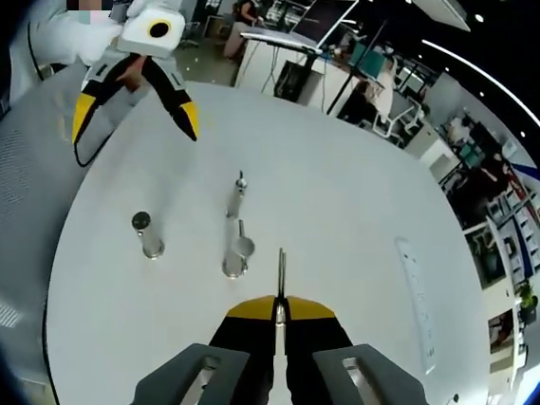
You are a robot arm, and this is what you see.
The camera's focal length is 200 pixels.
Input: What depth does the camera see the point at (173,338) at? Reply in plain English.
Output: Close to 0.150 meters.
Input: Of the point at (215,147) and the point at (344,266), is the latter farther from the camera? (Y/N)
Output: N.
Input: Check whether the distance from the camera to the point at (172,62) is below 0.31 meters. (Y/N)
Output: Y.
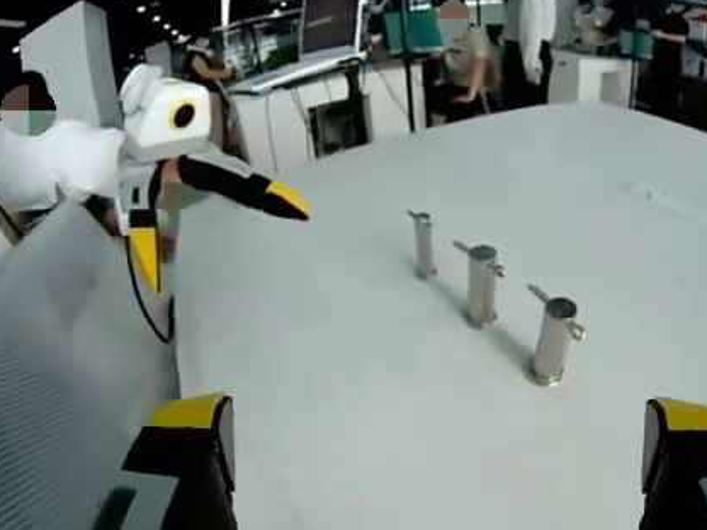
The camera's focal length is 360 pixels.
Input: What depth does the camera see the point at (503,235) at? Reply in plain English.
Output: Close to 0.355 meters.
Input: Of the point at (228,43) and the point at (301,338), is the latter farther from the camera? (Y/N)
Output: N.
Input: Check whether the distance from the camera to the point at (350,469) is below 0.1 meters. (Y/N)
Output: N.
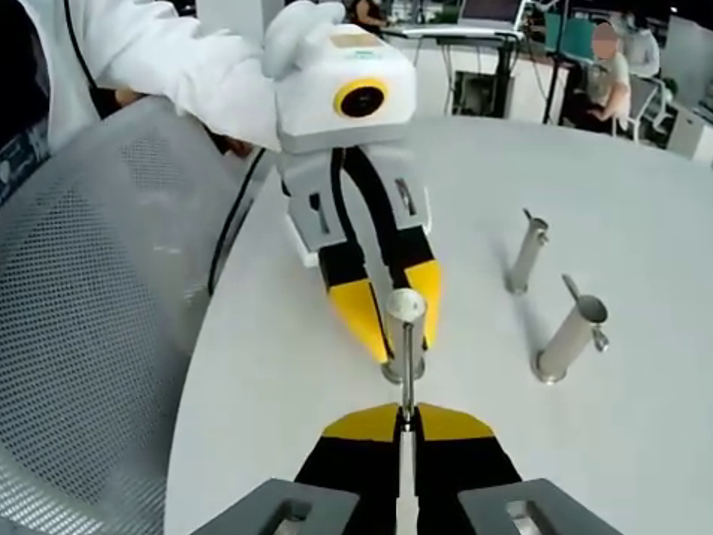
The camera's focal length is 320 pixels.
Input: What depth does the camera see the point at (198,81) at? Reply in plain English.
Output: Close to 0.202 meters.
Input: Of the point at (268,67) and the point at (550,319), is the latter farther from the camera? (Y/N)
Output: Y.
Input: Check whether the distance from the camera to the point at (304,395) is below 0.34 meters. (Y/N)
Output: Y.
